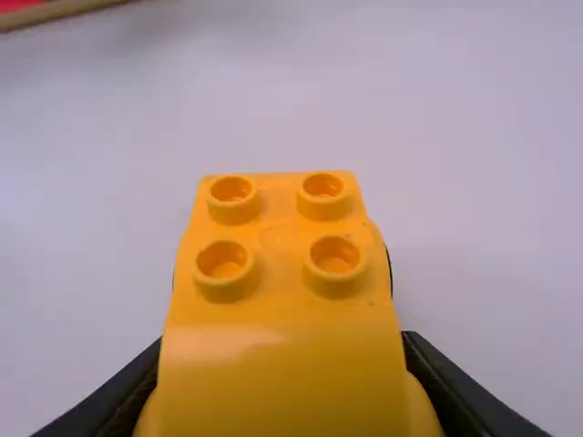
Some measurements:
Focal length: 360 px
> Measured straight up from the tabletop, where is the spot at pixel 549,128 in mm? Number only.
0
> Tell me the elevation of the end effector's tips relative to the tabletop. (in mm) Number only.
33
